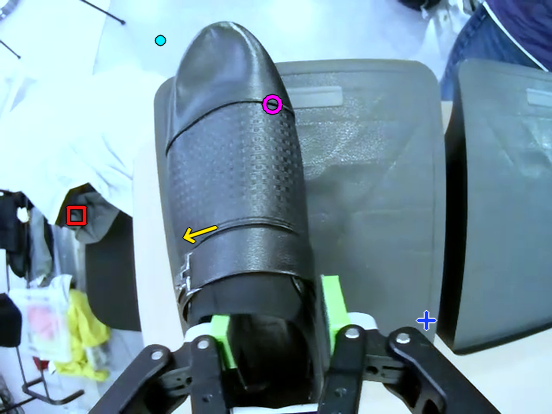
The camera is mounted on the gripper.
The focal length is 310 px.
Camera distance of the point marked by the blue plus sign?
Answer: 22.1 cm
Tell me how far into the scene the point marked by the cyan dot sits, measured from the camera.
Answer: 136.5 cm
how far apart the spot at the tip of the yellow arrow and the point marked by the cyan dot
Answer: 160.5 cm
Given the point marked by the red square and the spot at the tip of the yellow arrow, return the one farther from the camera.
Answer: The point marked by the red square
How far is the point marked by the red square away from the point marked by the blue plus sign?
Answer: 90.6 cm
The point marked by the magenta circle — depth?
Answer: 15.6 cm
